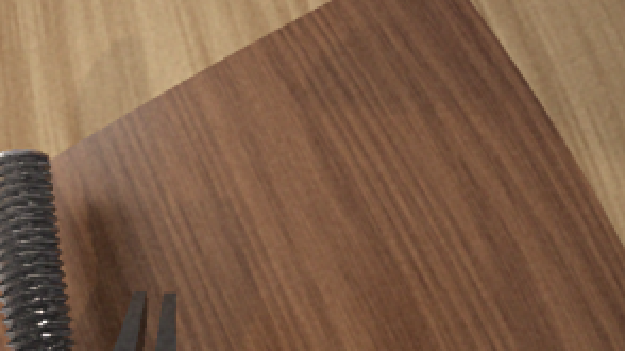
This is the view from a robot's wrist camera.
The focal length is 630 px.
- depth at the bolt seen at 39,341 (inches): 4.6
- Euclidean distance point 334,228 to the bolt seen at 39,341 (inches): 2.7
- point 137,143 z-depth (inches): 5.9
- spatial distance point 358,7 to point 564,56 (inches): 2.0
